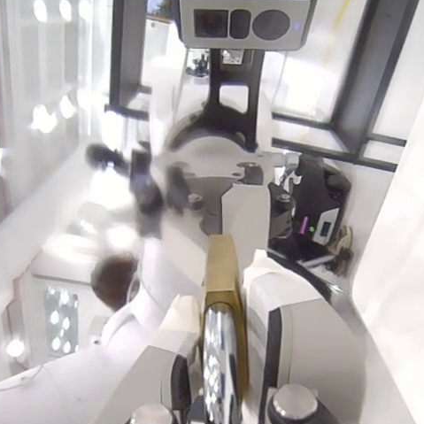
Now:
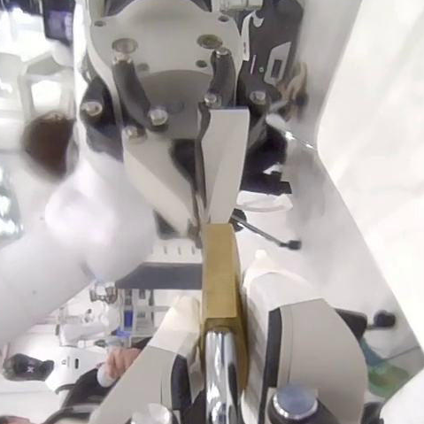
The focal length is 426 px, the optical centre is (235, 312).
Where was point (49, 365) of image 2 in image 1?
out of view
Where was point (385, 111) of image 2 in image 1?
[411, 265]
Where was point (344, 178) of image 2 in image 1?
[376, 320]
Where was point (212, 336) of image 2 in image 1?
moved
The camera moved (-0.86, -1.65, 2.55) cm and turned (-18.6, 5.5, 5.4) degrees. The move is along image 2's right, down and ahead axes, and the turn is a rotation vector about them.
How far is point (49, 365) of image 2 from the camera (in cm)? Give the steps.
In image 1: out of view, so can't triangulate
Depth by eye: about 267.2 cm
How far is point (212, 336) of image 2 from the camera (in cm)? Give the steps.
In image 1: it moved, so can't triangulate
Depth by eye: about 10.1 cm
